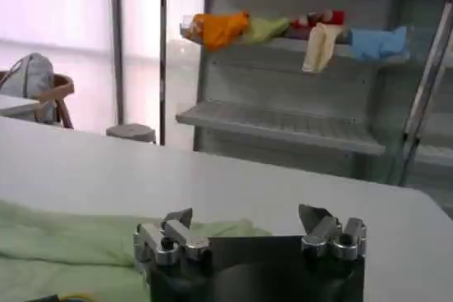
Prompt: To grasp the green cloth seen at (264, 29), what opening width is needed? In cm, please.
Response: roughly 8.2 cm

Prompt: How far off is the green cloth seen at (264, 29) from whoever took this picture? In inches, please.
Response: roughly 39.5 in

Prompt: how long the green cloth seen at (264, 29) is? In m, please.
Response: roughly 0.148 m

